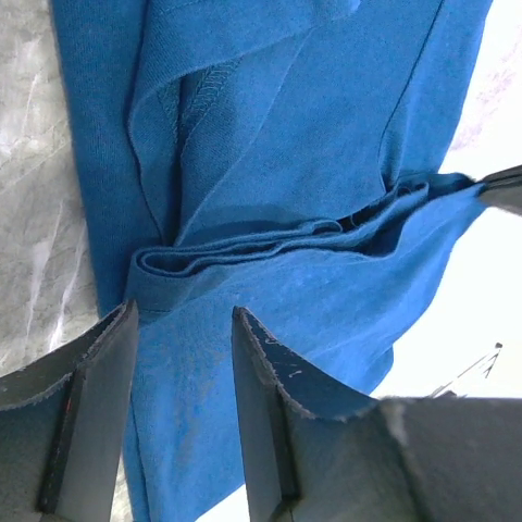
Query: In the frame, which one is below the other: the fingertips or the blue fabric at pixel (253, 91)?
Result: The fingertips
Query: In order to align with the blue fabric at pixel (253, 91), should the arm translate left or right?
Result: Right
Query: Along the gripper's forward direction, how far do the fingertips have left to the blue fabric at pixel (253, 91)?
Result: 1.9 inches
